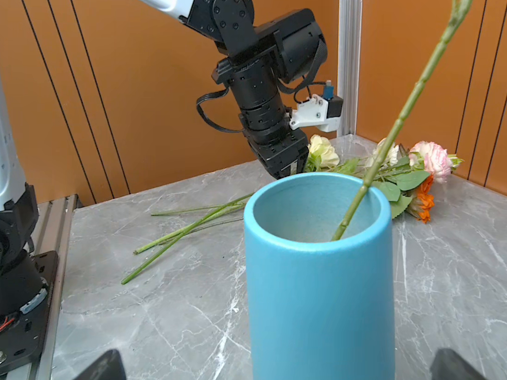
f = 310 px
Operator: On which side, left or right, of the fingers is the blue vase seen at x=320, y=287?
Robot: right
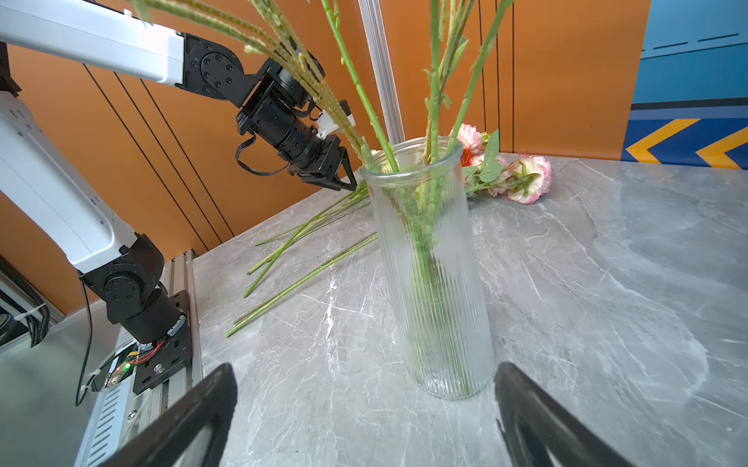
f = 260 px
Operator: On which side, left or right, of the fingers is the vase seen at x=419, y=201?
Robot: right
